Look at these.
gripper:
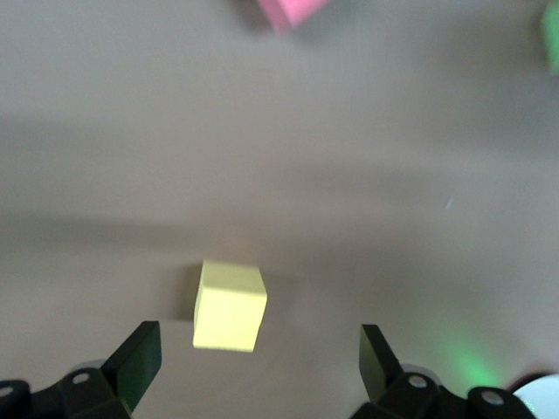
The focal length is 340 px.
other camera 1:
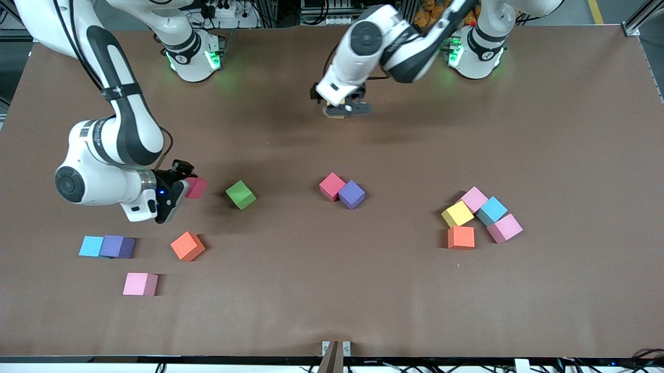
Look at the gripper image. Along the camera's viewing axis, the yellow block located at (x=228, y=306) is 0.306 meters out.
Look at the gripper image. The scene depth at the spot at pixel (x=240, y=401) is 0.438 meters.
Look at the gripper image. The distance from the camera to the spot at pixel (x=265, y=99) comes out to 0.304 meters.
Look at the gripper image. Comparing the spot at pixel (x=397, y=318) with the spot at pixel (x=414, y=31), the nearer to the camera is the spot at pixel (x=414, y=31).
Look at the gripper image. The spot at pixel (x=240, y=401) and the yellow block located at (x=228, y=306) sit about 0.208 meters from each other.
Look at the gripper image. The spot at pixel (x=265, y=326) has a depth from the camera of 0.400 meters.
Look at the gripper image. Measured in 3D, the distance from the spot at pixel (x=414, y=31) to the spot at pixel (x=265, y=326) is 0.343 meters.
